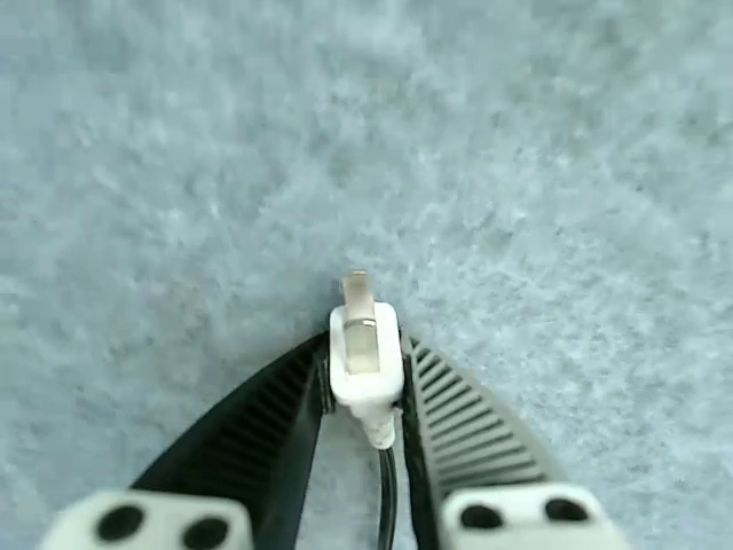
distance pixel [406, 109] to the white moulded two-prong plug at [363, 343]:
46 mm.
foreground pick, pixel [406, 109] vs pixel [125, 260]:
Pixel [406, 109].
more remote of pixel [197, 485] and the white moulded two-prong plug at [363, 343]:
The white moulded two-prong plug at [363, 343].
